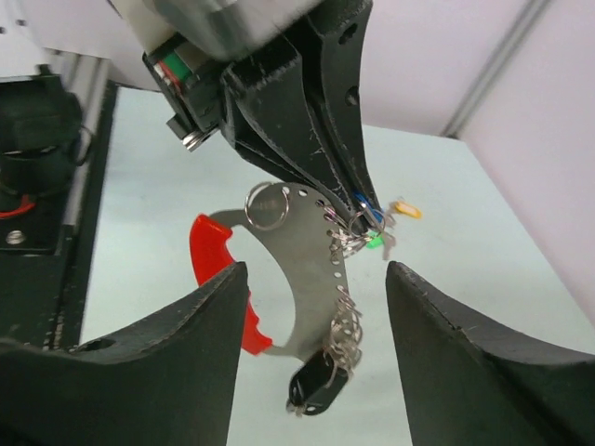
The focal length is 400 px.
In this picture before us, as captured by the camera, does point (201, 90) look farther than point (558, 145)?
No

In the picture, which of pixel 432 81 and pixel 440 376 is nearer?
pixel 440 376

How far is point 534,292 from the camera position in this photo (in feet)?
2.01

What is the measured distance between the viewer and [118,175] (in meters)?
0.53

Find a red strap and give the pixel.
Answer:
[204,251]

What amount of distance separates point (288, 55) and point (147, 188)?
1.499 feet

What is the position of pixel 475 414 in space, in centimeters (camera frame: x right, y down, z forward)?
(3.0, 3.2, 6.5)

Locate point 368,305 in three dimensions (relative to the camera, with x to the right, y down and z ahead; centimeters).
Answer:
(9.1, 10.4, 50.3)

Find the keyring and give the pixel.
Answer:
(297,255)

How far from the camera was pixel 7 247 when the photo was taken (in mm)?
412

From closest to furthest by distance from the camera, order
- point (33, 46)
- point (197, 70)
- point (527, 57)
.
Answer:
point (197, 70), point (33, 46), point (527, 57)

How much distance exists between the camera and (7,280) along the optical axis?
39.5cm

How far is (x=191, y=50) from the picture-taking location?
0.359ft

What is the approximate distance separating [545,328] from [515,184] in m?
0.31

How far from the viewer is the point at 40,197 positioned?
45.7cm

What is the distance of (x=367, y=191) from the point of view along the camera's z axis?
0.19 m

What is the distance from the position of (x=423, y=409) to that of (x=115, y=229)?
1.472ft

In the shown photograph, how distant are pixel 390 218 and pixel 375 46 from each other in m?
0.35

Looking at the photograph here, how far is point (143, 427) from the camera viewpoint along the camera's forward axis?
6.4cm
